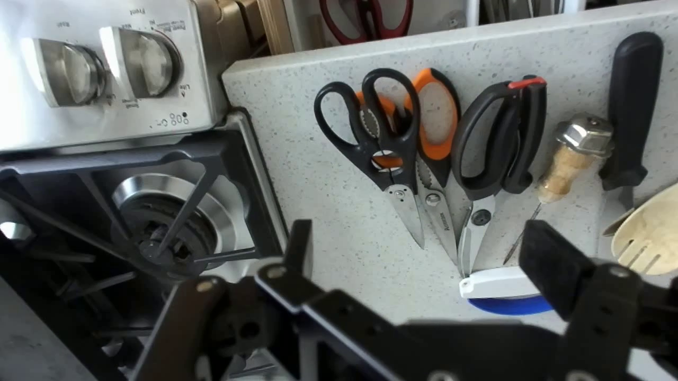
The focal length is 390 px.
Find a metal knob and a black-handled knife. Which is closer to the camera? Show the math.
Metal knob: pixel (64, 67), depth ≈ 31.6 cm
Black-handled knife: pixel (636, 65), depth ≈ 27.4 cm
Comparison: 27.4 < 31.6
Closer to the camera: black-handled knife
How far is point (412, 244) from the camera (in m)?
0.42
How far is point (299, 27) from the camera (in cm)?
41.4
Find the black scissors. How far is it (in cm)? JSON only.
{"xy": [514, 138], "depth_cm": 30.8}
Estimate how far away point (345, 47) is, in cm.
33.6
